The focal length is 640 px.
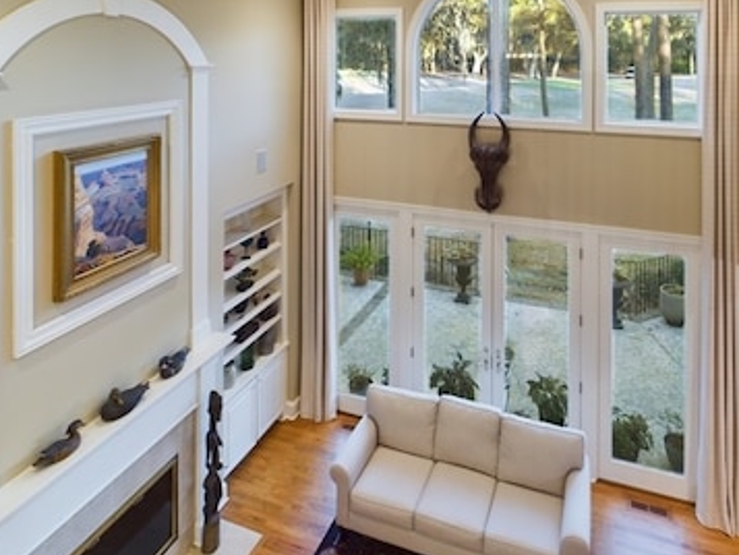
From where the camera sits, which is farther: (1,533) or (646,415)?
(646,415)

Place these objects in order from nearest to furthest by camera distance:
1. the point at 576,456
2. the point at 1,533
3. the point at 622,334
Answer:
the point at 1,533 < the point at 576,456 < the point at 622,334

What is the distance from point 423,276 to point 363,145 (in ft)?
4.32

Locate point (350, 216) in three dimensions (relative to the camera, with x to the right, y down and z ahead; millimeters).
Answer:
(-161, -590, 6086)

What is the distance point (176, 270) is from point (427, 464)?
229 cm

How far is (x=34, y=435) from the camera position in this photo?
11.3 feet

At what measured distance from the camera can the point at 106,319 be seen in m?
3.86

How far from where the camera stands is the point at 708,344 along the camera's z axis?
15.2 feet

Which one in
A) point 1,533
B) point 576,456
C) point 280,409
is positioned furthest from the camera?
point 280,409

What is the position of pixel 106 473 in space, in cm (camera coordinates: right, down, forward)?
(-148, 110, 383)

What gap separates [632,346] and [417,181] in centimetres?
232

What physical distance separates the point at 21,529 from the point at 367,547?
7.59ft

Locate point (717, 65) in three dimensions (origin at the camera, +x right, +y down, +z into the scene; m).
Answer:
(2.49, -1.52, 4.34)

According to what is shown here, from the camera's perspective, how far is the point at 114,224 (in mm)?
3827

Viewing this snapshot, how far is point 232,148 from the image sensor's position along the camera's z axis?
495 centimetres

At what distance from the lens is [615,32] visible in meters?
4.79

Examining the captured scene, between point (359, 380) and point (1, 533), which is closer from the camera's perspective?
point (1, 533)

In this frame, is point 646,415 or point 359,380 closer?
point 646,415

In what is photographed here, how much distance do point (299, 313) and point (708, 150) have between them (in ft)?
12.6

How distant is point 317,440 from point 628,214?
341 cm

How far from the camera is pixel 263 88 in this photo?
17.2 ft

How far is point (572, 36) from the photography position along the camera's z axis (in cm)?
493

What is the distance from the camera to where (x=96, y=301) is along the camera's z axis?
3.77 metres
